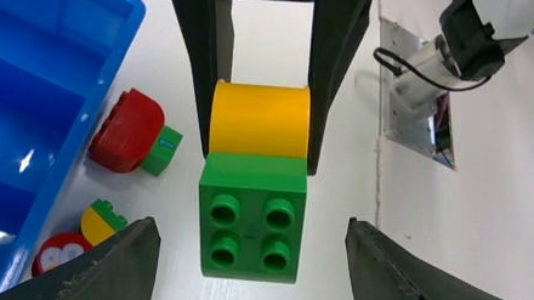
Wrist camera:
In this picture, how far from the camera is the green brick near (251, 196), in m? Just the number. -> 0.139
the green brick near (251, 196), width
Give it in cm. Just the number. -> 3.0
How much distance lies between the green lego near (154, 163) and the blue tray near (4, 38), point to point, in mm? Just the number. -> 160
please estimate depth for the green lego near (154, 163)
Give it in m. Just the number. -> 0.402
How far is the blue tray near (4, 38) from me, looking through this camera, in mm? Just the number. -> 390
